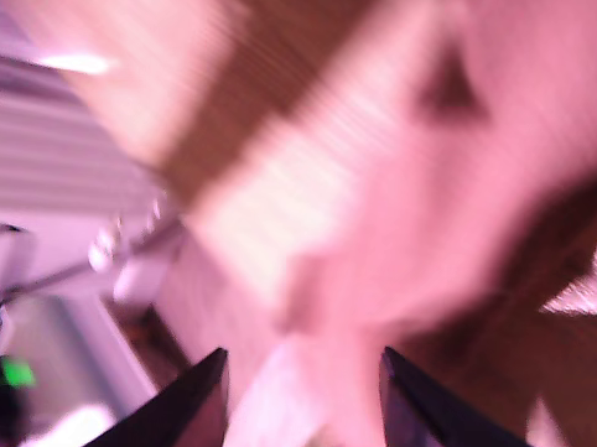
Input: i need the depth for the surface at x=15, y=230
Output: The surface at x=15, y=230 sits 1.053 m from the camera.
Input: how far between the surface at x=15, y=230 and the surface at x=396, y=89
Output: As the crow flies, the surface at x=15, y=230 to the surface at x=396, y=89 is 1.024 m.
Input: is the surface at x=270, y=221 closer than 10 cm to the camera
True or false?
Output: False
